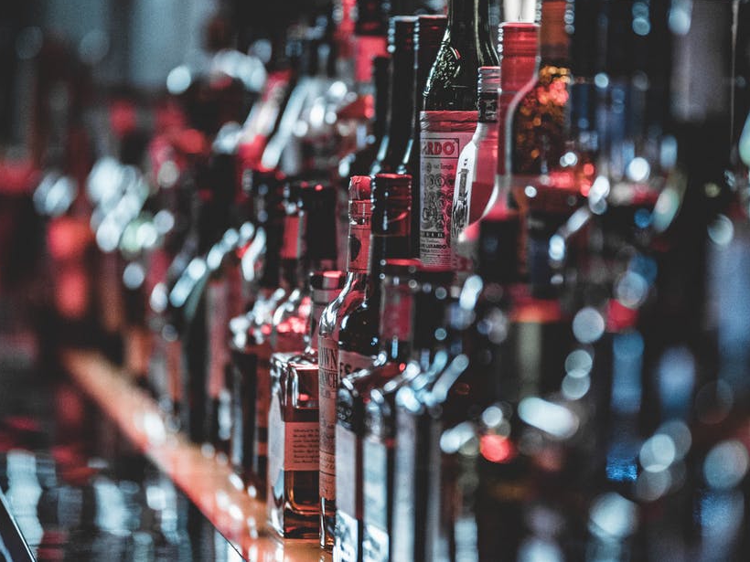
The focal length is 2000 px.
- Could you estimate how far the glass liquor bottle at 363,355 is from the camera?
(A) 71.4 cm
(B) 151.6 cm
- (B) 151.6 cm
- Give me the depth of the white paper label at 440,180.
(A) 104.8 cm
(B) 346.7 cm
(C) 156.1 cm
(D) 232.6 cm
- (C) 156.1 cm
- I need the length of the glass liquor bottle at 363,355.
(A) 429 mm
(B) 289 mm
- (B) 289 mm
